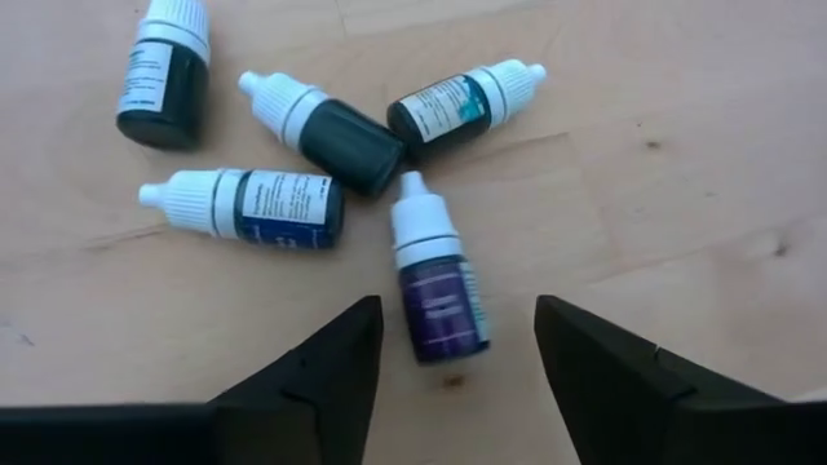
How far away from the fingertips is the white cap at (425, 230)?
Looks like 2.2 cm.
